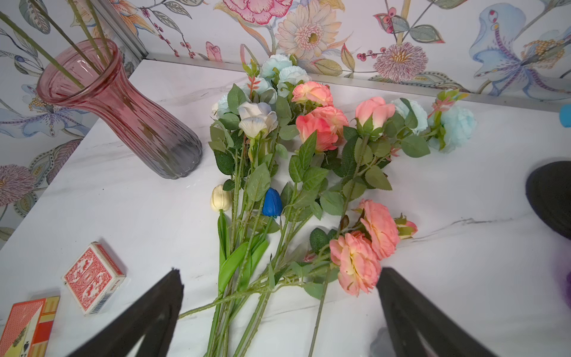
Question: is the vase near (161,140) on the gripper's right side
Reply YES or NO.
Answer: NO.

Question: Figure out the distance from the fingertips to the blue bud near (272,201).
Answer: About 227 millimetres straight-line.

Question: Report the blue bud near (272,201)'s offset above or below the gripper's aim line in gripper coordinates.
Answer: Go 97 millimetres down.

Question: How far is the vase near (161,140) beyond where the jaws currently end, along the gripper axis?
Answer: I'd say 260 millimetres.

